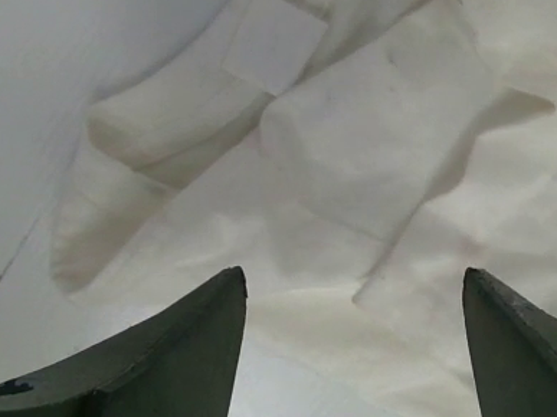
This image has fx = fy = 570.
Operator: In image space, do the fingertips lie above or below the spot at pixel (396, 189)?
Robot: In the picture, the fingertips are below the spot at pixel (396, 189).
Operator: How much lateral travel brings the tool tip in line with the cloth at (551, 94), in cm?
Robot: Estimate: 6.8 centimetres right.
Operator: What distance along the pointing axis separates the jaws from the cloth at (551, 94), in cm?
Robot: Looks like 7.2 centimetres.
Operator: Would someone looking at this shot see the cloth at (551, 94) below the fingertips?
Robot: No.
